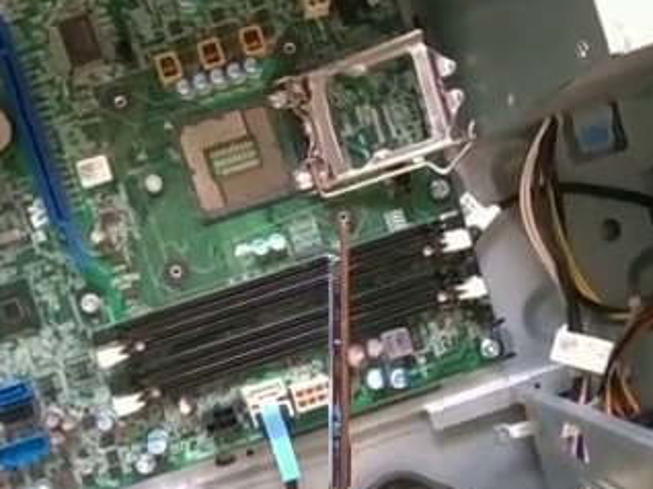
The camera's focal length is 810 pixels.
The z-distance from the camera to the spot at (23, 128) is 33 cm.
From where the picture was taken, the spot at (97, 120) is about 34 cm away.
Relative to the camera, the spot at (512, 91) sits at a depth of 29 cm.
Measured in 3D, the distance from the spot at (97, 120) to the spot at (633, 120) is 24 cm.
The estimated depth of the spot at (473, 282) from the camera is 34 cm.
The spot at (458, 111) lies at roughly 33 cm from the camera.
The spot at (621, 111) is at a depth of 38 cm.
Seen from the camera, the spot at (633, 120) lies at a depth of 38 cm.
